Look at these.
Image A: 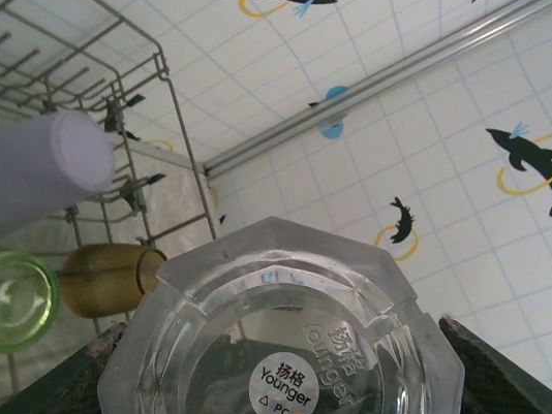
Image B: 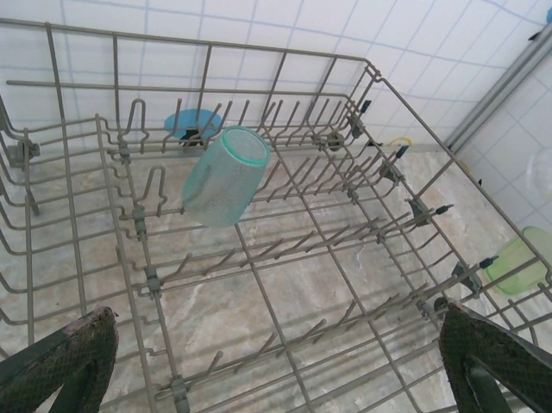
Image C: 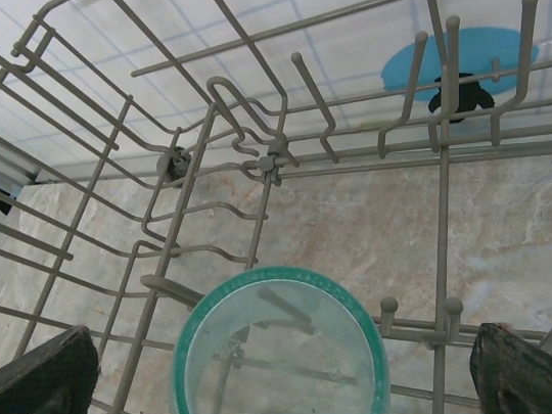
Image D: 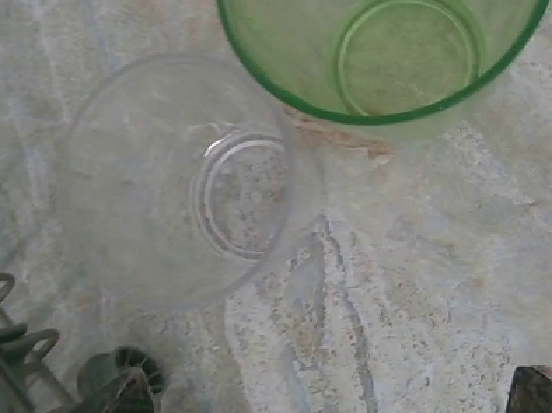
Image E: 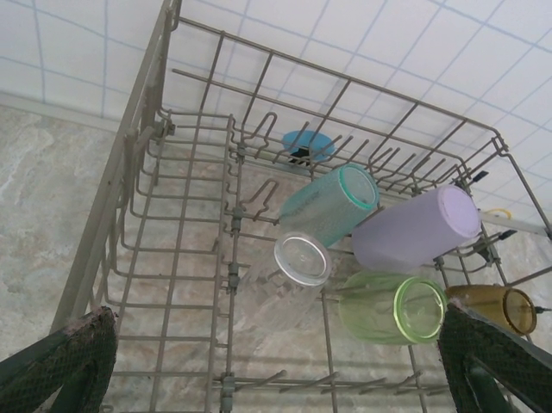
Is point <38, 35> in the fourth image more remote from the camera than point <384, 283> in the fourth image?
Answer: yes
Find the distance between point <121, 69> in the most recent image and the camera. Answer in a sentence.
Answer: That's 43.0 centimeters.
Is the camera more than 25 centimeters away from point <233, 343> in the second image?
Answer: yes
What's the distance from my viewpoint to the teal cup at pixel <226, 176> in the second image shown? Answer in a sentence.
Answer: I'd say 33.6 centimeters.
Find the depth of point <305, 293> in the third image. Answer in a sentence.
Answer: Its depth is about 9.5 centimeters.
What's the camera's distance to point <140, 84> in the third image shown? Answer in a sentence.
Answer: I'd say 33.9 centimeters.
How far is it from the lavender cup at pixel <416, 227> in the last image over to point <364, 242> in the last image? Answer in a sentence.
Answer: The distance is about 7.1 centimeters.
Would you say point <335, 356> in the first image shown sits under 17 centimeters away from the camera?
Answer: yes
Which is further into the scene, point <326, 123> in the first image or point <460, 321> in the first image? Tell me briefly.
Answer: Looks like point <326, 123> in the first image.
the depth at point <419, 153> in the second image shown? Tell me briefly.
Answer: Depth: 72.9 centimeters.
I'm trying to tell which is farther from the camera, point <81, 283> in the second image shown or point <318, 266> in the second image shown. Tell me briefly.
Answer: Looks like point <318, 266> in the second image shown.
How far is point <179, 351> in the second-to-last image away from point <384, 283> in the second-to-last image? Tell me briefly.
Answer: Estimated: 9.2 centimeters.
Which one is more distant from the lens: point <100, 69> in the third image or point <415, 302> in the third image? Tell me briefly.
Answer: point <100, 69> in the third image
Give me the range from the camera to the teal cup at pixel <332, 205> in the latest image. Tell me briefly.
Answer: Approximately 34.5 centimeters.
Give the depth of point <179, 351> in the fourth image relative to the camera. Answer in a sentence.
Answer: The depth is 23.8 centimeters.
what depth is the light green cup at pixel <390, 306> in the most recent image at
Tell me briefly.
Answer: Close to 31.5 centimeters.
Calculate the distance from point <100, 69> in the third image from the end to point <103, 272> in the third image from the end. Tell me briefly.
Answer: roughly 17.9 centimeters
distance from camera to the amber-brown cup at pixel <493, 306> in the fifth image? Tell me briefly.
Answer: Roughly 36.7 centimeters.
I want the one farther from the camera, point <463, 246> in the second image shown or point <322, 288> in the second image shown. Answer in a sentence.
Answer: That would be point <463, 246> in the second image shown.
